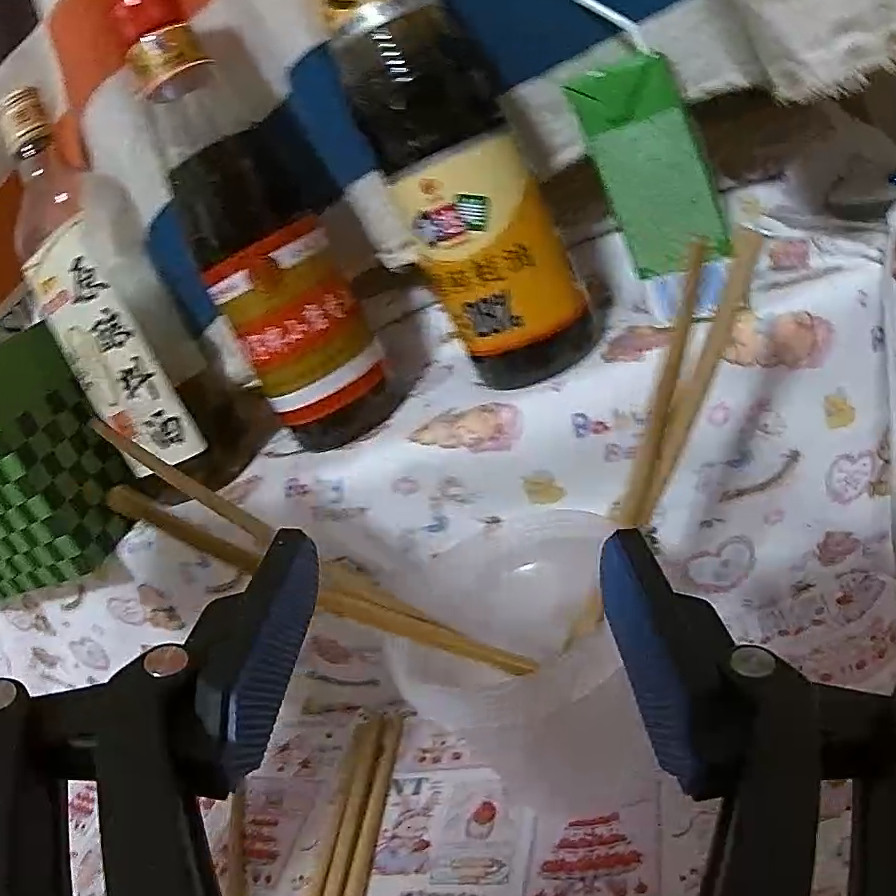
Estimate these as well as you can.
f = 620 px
To grasp the yellow label near (x=496, y=260), the gripper must open about 55 millimetres.
The distance from the camera to the yellow label near (x=496, y=260) is 232 millimetres.
Seen from the camera, of the green checkered box near (x=7, y=495) and the chopstick near (x=123, y=500) the further one is the green checkered box.
At full length, the yellow label near (x=496, y=260) measures close to 81 millimetres.
